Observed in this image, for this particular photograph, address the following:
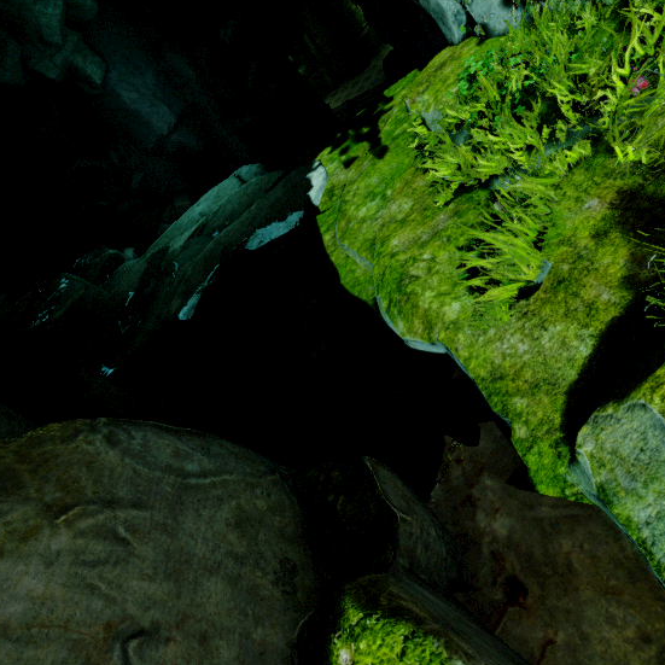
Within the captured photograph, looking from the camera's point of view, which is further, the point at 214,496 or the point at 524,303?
the point at 524,303

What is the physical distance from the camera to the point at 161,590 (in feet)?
4.86

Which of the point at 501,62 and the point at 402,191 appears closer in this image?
the point at 501,62

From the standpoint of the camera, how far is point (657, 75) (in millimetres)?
2822

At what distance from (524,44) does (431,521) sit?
4.18 m

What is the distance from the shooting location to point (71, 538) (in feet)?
4.57

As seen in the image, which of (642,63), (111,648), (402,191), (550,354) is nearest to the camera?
(111,648)

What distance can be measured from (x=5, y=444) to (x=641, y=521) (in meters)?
2.80

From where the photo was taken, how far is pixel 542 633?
1967 millimetres

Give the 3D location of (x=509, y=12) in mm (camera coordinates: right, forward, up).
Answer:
(1800, 3914, 3271)

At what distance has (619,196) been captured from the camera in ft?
9.04

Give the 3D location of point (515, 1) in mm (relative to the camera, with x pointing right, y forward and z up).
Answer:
(1781, 3742, 3234)

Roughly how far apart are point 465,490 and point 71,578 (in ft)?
7.74

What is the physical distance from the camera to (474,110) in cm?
379

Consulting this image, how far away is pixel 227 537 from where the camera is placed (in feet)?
6.19

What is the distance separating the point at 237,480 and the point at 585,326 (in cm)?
232

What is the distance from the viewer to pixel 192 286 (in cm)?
856

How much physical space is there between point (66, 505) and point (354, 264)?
4.34 m

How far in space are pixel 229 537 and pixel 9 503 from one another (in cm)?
93

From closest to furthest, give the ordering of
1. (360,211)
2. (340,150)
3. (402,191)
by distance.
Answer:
(402,191) < (360,211) < (340,150)

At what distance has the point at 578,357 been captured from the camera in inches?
97.3

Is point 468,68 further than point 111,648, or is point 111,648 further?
point 468,68

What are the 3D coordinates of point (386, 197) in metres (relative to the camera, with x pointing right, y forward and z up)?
(0.76, 5.44, 1.93)
